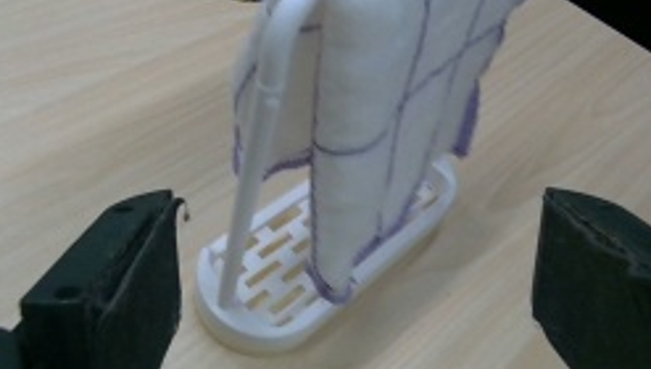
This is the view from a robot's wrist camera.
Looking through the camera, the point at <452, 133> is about 26.8 cm away.
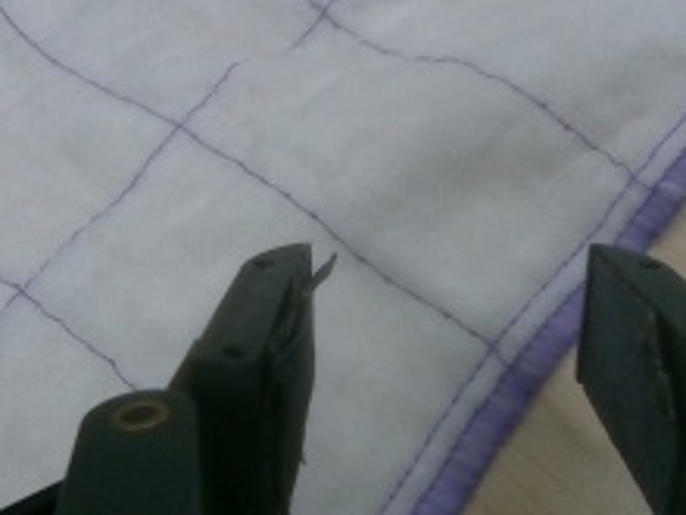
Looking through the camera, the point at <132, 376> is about 13.5 cm away.
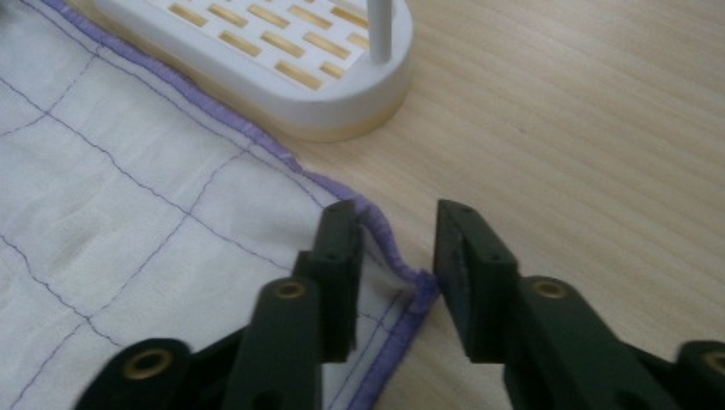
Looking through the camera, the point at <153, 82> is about 16.4 cm away.
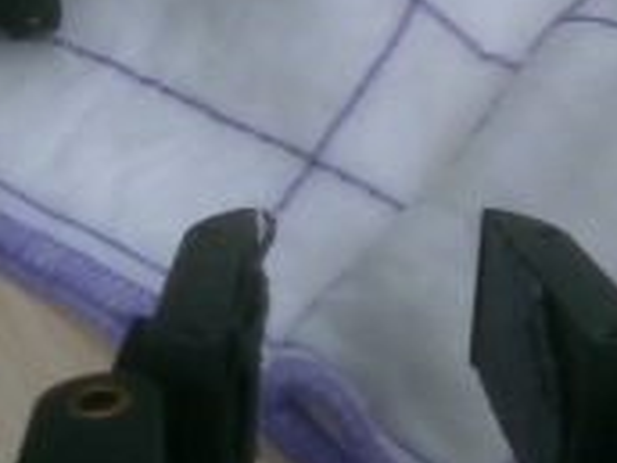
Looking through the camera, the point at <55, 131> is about 16.6 cm away.
